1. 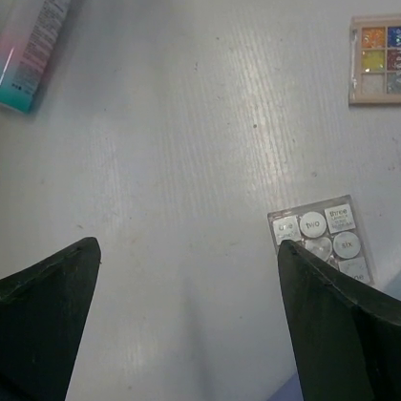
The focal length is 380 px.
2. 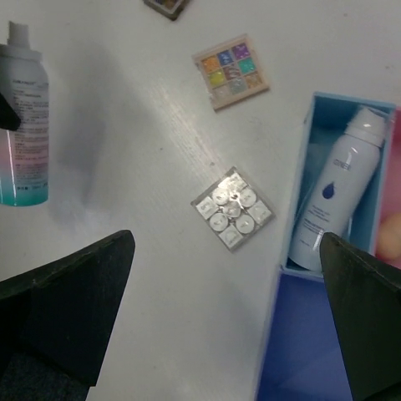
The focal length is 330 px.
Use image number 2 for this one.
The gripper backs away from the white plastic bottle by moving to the right.
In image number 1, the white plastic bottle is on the left.
